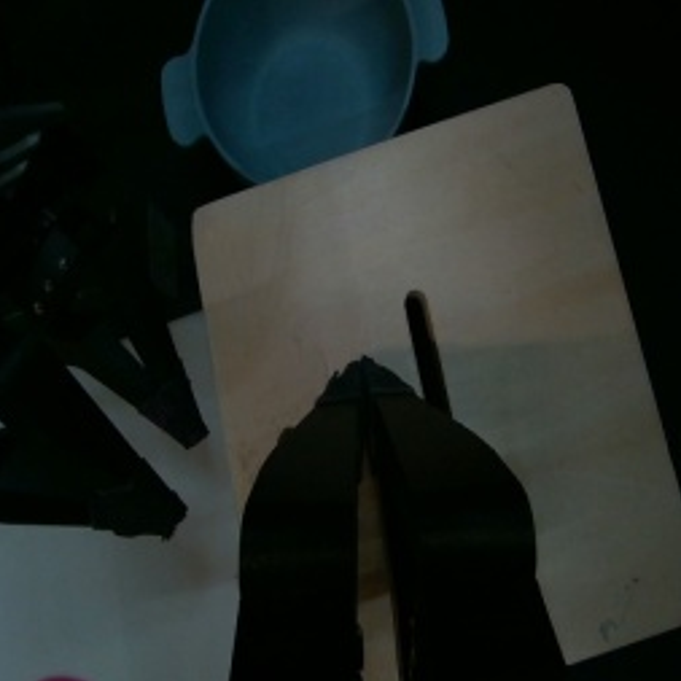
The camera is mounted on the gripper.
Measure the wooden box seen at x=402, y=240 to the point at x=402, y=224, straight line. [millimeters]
4 millimeters
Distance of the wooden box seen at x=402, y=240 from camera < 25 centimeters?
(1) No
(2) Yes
2
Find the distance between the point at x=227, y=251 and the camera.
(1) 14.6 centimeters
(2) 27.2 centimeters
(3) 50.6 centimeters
1
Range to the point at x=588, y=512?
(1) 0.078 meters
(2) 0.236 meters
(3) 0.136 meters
3
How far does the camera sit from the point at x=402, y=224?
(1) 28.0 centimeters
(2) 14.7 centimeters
2
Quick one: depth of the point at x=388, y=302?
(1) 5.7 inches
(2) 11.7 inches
1
